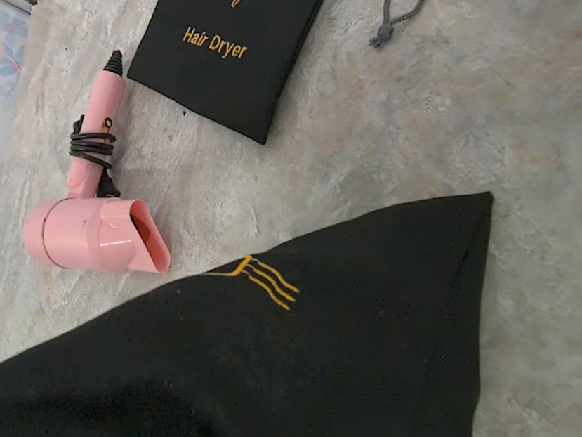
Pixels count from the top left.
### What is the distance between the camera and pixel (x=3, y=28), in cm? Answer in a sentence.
The depth of pixel (x=3, y=28) is 74.4 centimetres.

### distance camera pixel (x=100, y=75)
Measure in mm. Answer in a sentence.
The z-distance from the camera to pixel (x=100, y=75) is 498 millimetres.

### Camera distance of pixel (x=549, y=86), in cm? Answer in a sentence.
Pixel (x=549, y=86) sits 28.8 centimetres from the camera.

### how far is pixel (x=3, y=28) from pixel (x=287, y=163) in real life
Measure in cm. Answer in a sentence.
A straight line from pixel (x=287, y=163) to pixel (x=3, y=28) would be 67.3 centimetres long.

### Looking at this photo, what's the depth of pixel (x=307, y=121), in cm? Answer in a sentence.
Measured from the camera, pixel (x=307, y=121) is 37.4 centimetres away.

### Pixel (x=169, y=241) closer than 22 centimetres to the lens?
No

